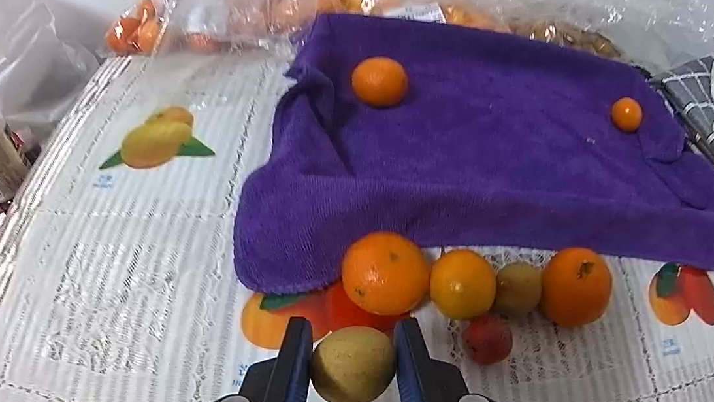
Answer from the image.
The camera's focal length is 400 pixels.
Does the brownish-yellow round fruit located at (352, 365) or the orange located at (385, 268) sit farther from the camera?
The farther one is the orange.

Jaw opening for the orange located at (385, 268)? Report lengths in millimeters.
Just about 40 mm.

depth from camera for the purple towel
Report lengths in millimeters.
It's 268 mm away.

